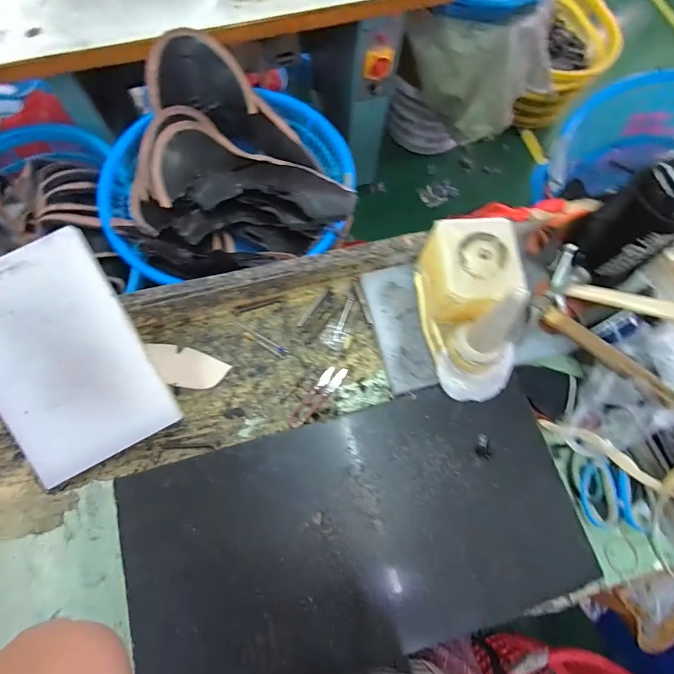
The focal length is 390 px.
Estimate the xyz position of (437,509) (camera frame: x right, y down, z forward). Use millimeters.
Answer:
(136, 234, 526)

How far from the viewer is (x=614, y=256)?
0.598 m

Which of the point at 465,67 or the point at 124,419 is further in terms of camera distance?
the point at 465,67

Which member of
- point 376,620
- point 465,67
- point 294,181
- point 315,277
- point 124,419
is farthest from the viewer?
point 465,67

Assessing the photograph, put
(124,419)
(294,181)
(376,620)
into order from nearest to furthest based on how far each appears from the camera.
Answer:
(376,620), (124,419), (294,181)

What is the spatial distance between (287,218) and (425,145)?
97.9 centimetres

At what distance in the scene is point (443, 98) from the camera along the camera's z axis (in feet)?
4.043

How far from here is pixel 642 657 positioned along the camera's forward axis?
894 mm

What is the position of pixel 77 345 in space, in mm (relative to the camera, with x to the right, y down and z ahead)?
(-349, 12, 519)

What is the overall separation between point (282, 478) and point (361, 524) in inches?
4.80

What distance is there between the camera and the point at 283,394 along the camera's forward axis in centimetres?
59.6

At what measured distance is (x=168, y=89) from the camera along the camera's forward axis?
0.875m

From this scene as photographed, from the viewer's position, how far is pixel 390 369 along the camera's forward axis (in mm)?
597

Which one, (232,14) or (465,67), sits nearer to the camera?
(232,14)

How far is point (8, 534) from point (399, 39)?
1.324 metres

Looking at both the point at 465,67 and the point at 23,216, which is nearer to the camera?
the point at 23,216

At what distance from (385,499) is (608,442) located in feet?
1.084

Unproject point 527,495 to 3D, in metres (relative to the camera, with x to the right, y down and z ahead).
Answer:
(0.261, 0.219, 0.534)

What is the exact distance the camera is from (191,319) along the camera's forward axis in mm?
628

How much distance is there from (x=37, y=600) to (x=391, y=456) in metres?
0.502

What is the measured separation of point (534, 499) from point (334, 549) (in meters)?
0.281

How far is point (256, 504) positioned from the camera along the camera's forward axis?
516 millimetres

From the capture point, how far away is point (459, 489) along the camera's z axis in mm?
534
